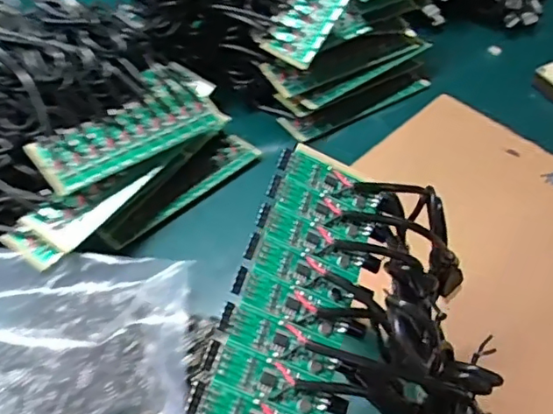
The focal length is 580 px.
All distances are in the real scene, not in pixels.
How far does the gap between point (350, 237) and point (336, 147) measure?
0.298 meters

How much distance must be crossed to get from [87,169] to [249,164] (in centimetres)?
14.2

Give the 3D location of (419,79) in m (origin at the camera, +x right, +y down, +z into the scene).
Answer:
(0.135, -0.121, 0.554)

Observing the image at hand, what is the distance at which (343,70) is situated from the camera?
0.506 metres

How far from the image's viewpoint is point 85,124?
15.81 inches

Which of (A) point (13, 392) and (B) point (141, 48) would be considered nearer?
(A) point (13, 392)

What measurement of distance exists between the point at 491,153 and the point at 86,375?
1.087ft

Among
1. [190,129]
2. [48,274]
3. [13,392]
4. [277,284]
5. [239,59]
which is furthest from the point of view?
[239,59]

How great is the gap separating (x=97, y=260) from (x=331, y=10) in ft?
0.876

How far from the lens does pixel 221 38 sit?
49.6cm

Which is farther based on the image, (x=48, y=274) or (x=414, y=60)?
(x=414, y=60)

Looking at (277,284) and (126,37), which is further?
(126,37)

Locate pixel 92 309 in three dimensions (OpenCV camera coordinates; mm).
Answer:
(-119, 66, 376)

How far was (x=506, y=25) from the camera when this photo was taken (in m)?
0.602

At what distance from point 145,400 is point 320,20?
12.41 inches

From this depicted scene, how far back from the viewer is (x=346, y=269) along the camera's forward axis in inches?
8.32

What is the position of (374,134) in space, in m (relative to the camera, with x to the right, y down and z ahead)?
(0.087, -0.065, 0.521)

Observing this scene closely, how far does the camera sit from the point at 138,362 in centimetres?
34.7

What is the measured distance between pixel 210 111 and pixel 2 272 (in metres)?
0.194

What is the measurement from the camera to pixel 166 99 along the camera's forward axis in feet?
1.461

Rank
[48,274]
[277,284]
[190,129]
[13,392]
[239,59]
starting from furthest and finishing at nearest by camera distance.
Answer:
1. [239,59]
2. [190,129]
3. [48,274]
4. [13,392]
5. [277,284]

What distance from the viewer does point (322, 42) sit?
1.538ft

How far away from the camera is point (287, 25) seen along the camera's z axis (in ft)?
1.558
